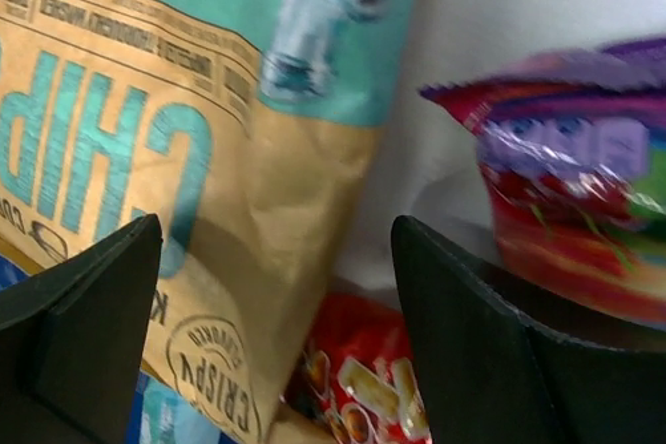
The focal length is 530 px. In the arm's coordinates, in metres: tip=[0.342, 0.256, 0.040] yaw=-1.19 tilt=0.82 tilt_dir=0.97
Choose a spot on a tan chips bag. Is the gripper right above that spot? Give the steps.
Tan chips bag: pixel (173, 16)
Where the gripper would land: (275, 228)
Gap right in the picture ≈ -0.026 m
Gap up in the picture ≈ 0.058 m
Picture right, in the arm's axes = (cos(yaw), sin(yaw)) = (cos(-1.19), sin(-1.19)) = (0.372, -0.928)
Picture up, in the arm's axes = (-sin(yaw), cos(yaw)) = (0.928, 0.372)
Move = gap right × picture right + gap up × picture up = -0.026 × (0.372, -0.928) + 0.058 × (0.928, 0.372) = (0.044, 0.046) m
Goal = tip + move = (0.342, 0.256) + (0.044, 0.046) = (0.386, 0.302) m
Distance to move = √(0.044² + 0.046²) = 0.064 m
Lined up (within 0.02 m)? 0.064 ≥ 0.02, so no
